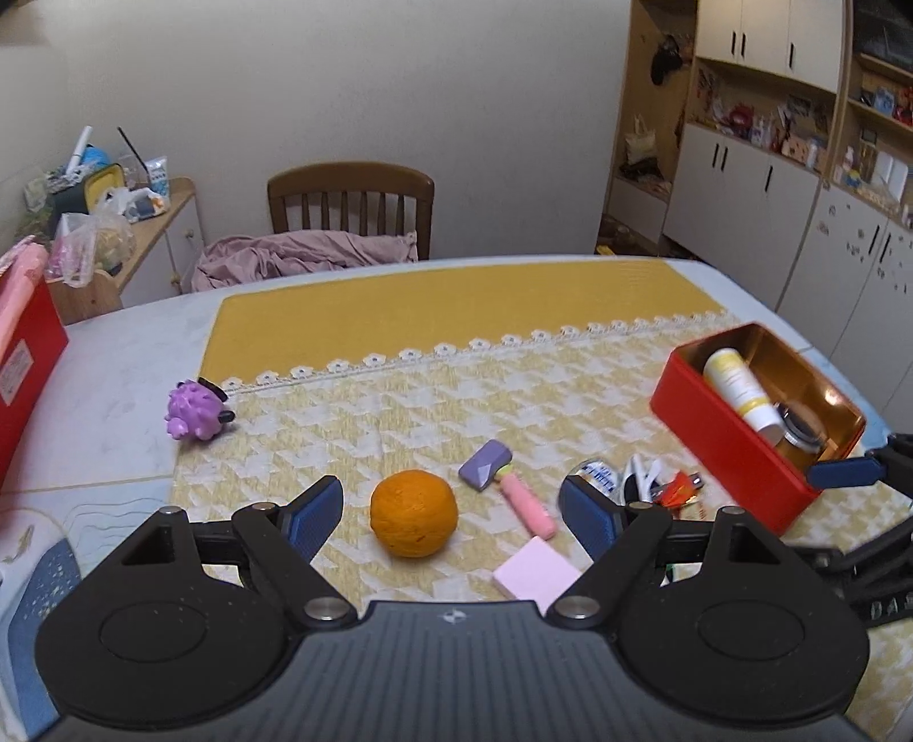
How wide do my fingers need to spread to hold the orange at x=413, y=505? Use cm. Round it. 5 centimetres
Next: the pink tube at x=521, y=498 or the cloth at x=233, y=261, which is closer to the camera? The pink tube
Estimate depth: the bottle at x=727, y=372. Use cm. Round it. 34 centimetres
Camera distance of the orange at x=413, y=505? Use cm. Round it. 23 centimetres
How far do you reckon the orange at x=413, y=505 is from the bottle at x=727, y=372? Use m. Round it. 0.31 metres
